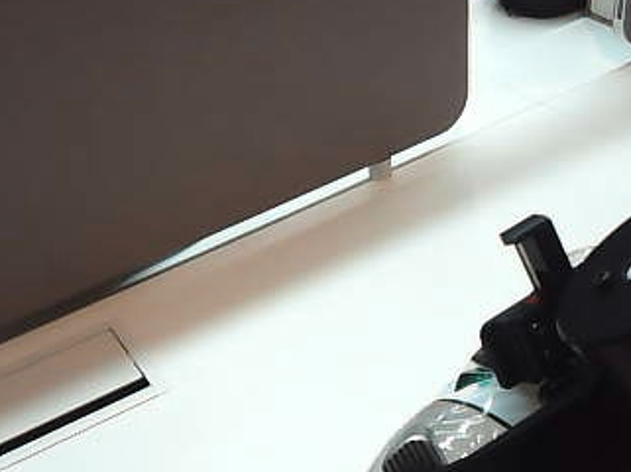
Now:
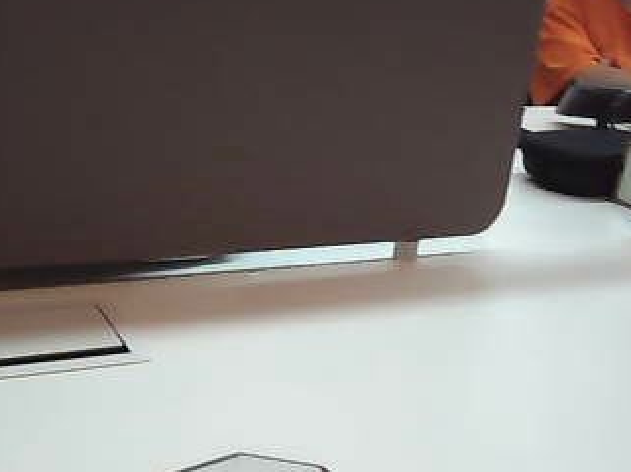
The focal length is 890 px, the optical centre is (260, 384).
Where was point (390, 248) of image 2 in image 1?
[364, 173]
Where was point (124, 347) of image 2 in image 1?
[143, 378]
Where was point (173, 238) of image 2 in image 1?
[160, 240]
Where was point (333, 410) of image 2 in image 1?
[334, 409]
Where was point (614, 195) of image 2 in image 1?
[587, 8]
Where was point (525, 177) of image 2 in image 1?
[494, 4]
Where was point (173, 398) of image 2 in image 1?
[196, 431]
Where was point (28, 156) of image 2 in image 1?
[10, 222]
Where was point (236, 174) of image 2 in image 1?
[201, 167]
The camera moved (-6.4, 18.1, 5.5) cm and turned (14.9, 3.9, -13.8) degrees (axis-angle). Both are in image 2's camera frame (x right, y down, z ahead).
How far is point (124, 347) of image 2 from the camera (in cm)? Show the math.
Match in image 1: (143, 378)
Lens distortion: small
With the camera's turn undone = (143, 378) rotated by (-14.9, -3.9, 13.8) degrees = (53, 576)
Disparity in y = 576 - 347 = 229 px
Pixels from centre = 576 - 384 = 192 px
Depth = (focal length · move down - pixels from centre · move ahead) / disparity = (890 · 18.1 - 192 · 5.5) / 229 = (16109 - 1056) / 229 = 15053 / 229 = 65.7 cm
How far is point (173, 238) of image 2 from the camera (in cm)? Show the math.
Match in image 1: (160, 240)
Lens distortion: small
With the camera's turn undone = (160, 240) rotated by (-14.9, -3.9, 13.8) degrees = (109, 444)
Disparity in y = 444 - 238 = 206 px
Pixels from centre = 444 - 384 = 60 px
Depth = (focal length · move down - pixels from centre · move ahead) / disparity = (890 · 18.1 - 60 · 5.5) / 206 = (16109 - 330) / 206 = 15779 / 206 = 76.6 cm
